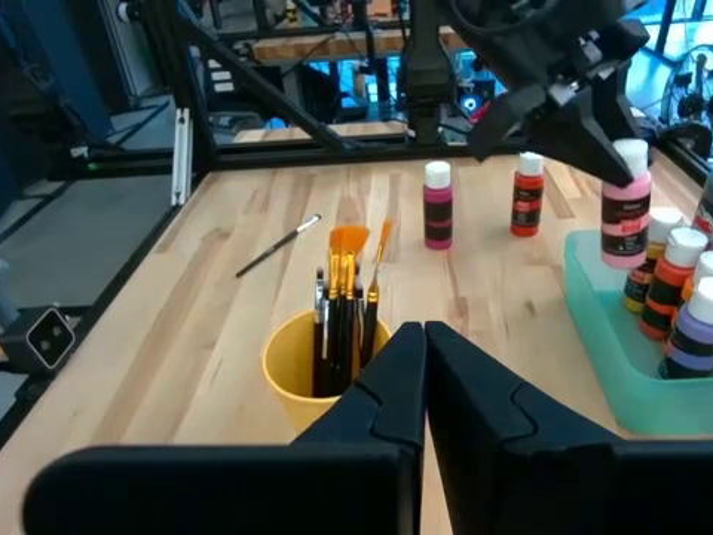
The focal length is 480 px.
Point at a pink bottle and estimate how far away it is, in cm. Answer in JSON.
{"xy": [624, 220], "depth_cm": 35.7}
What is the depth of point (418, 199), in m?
0.667
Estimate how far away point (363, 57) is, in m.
1.631
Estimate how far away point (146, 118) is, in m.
3.525
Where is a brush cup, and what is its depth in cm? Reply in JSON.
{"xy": [312, 364], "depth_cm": 33.9}
